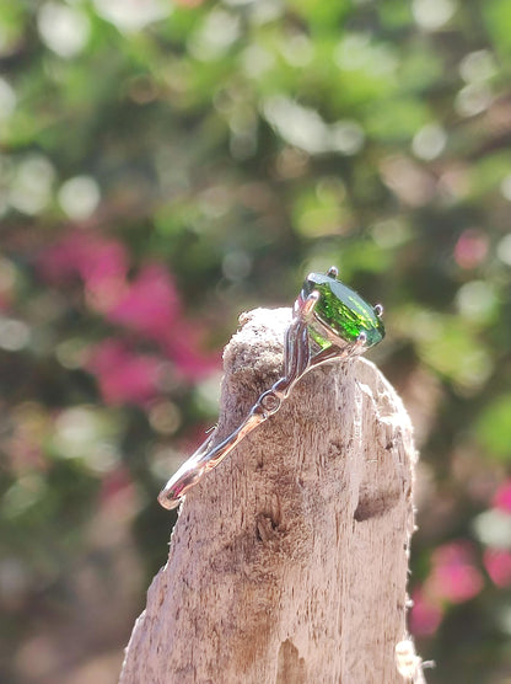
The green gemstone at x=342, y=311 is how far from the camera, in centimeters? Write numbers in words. Fifteen centimetres
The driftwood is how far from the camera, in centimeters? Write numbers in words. Fifteen centimetres
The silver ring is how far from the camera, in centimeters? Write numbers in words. Fifteen centimetres
